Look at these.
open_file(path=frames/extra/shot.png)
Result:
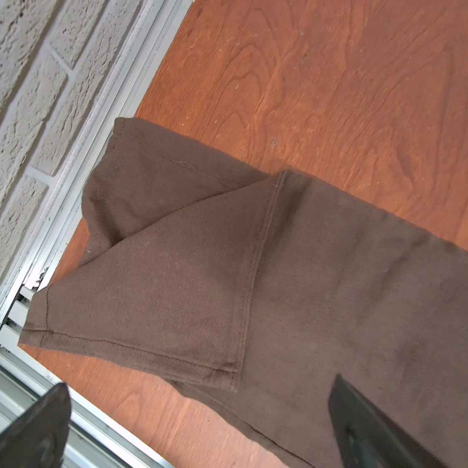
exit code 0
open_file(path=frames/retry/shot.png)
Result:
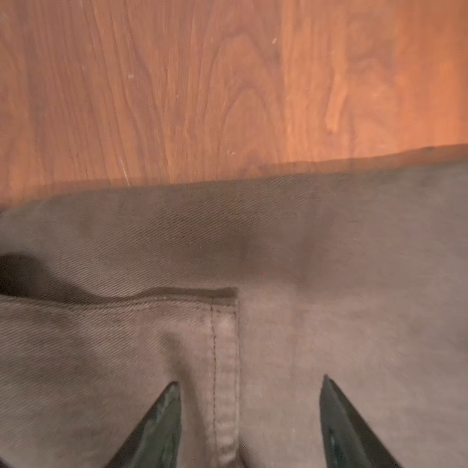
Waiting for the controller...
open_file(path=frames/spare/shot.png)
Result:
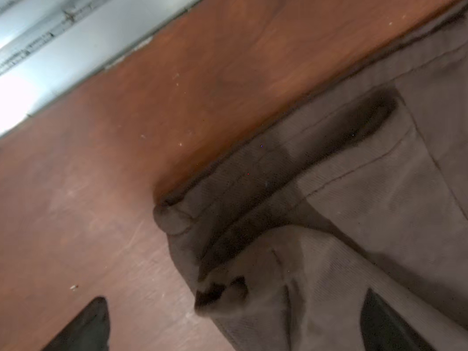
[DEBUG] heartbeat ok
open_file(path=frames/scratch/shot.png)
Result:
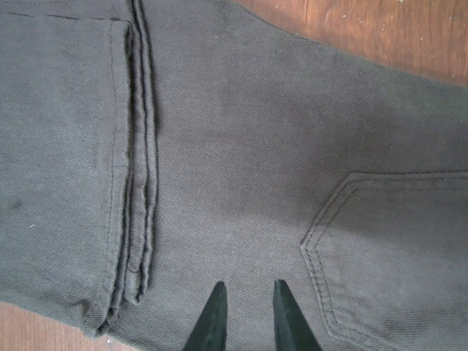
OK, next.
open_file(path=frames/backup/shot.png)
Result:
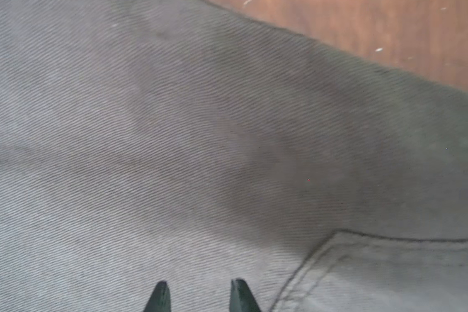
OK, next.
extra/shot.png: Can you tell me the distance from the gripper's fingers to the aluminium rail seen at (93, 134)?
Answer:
It's 35 cm.
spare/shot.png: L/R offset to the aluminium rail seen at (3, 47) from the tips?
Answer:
Around 10 cm left.
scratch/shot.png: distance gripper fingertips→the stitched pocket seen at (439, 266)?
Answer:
roughly 14 cm
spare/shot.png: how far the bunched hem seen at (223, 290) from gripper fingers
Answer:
6 cm away.
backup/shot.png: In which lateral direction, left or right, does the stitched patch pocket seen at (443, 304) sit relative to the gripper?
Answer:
Right, judging by the image.
